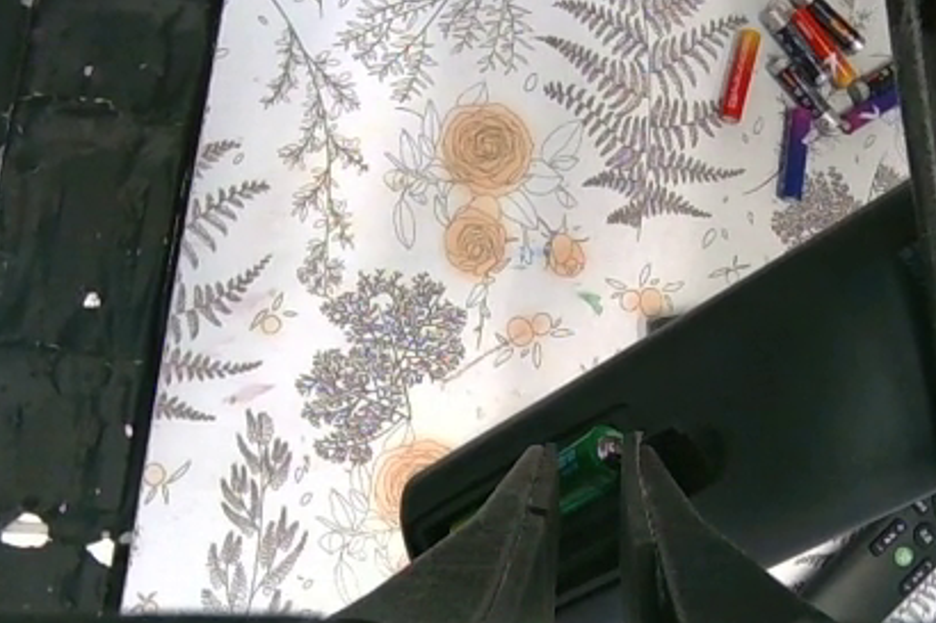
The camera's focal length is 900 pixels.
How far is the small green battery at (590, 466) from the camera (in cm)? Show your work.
Actual span ≈ 1.2 cm
Edge pixels: (590, 430), (590, 500)
Span in the image = 500 - 430 = 70 px
Depth = focal length * actual span / span in the image = 900 * 1.2 / 70 = 15.4 cm
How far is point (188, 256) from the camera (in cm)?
35.3
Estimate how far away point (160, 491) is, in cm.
34.8
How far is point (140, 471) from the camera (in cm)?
35.0
